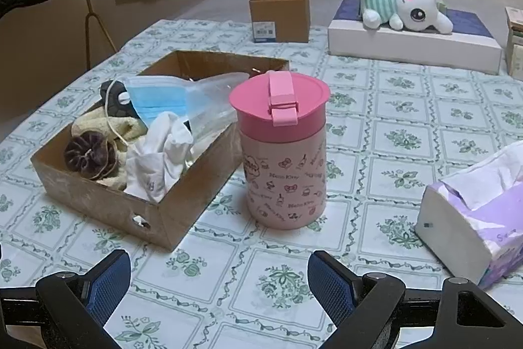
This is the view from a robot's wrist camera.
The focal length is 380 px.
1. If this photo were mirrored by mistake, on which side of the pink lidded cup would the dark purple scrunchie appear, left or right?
Right.
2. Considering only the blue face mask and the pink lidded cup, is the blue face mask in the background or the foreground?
The background.
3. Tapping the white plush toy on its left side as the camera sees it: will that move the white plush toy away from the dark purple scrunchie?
Yes.
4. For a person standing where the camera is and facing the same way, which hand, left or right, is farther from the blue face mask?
Right.
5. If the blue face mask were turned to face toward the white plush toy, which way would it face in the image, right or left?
Right.
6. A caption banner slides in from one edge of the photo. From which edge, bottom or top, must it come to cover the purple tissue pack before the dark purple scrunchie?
Bottom.
